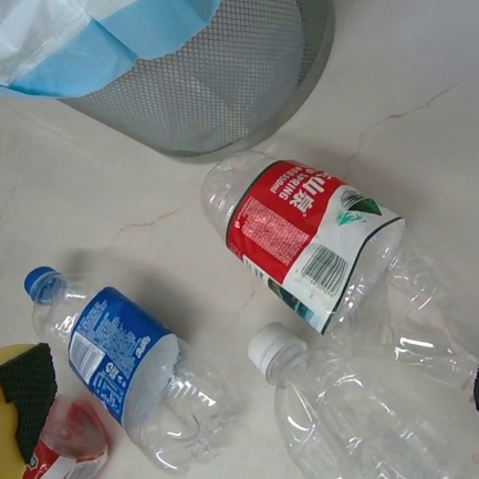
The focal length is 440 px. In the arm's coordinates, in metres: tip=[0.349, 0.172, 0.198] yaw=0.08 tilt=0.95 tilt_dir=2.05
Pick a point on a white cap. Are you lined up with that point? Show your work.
White cap: at (274, 337)
Where the gripper would land if lowered straight down: (420, 382)
Error right in the image ≈ -0.075 m
Error up in the image ≈ 0.025 m
Image right, in the arm's axes = (cos(yaw), sin(yaw)) = (cos(0.08), sin(0.08)) = (0.997, 0.080)
Image up, in the arm's axes = (-sin(yaw), cos(yaw)) = (-0.080, 0.997)
Move = error right × image right + error up × image up = -0.075 × (0.997, 0.080) + 0.025 × (-0.080, 0.997) = (-0.077, 0.019) m
Target = tip + move = (0.349, 0.172) + (-0.077, 0.019) = (0.272, 0.191) m
Distance to move = √((-0.077)² + 0.019²) = 0.079 m
Lined up (within 0.02 m)? 0.079 ≥ 0.02, so no
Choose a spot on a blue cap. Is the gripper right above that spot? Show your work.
Blue cap: at (41, 271)
Where the gripper would land if lowered straight down: (420, 382)
Error right in the image ≈ -0.302 m
Error up in the image ≈ 0.089 m
Image right, in the arm's axes = (cos(yaw), sin(yaw)) = (cos(0.08), sin(0.08)) = (0.997, 0.080)
Image up, in the arm's axes = (-sin(yaw), cos(yaw)) = (-0.080, 0.997)
Move = error right × image right + error up × image up = -0.302 × (0.997, 0.080) + 0.089 × (-0.080, 0.997) = (-0.308, 0.065) m
Target = tip + move = (0.349, 0.172) + (-0.308, 0.065) = (0.041, 0.237) m
Distance to move = √((-0.308)² + 0.065²) = 0.315 m
Lined up (within 0.02 m)? 0.315 ≥ 0.02, so no
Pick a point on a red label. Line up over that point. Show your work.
Red label: at (277, 218)
Where the gripper would land if lowered straight down: (420, 382)
Error right in the image ≈ -0.067 m
Error up in the image ≈ 0.095 m
Image right, in the arm's axes = (cos(yaw), sin(yaw)) = (cos(0.08), sin(0.08)) = (0.997, 0.080)
Image up, in the arm's axes = (-sin(yaw), cos(yaw)) = (-0.080, 0.997)
Move = error right × image right + error up × image up = -0.067 × (0.997, 0.080) + 0.095 × (-0.080, 0.997) = (-0.074, 0.089) m
Target = tip + move = (0.349, 0.172) + (-0.074, 0.089) = (0.275, 0.261) m
Distance to move = √((-0.074)² + 0.089²) = 0.116 m
Lined up before moving (within 0.02 m)? 0.116 ≥ 0.02, so no
